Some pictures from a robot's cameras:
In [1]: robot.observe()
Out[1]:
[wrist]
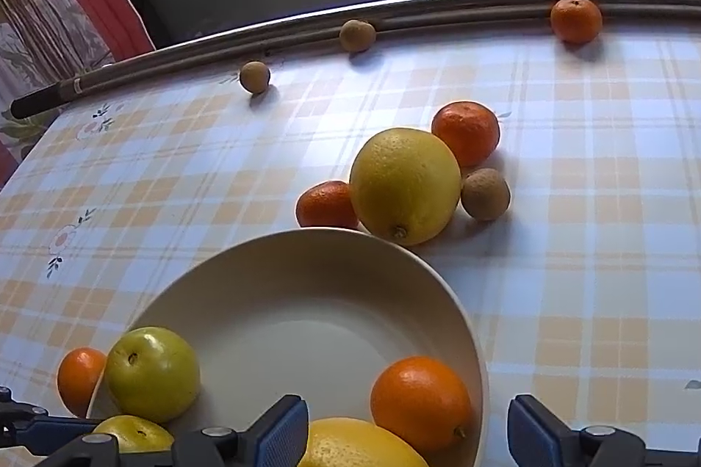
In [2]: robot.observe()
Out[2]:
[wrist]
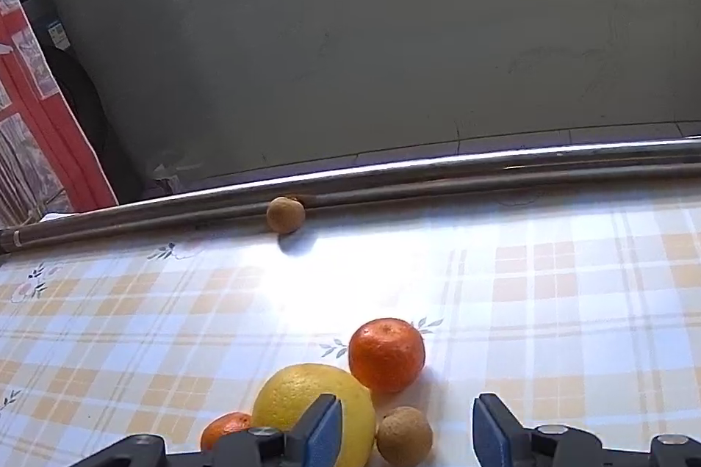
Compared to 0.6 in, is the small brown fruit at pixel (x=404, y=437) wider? yep
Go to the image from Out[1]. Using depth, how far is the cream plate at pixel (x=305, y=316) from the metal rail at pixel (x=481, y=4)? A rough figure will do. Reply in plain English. A straight line from the cream plate at pixel (x=305, y=316) to the metal rail at pixel (x=481, y=4) would be 11 in long.
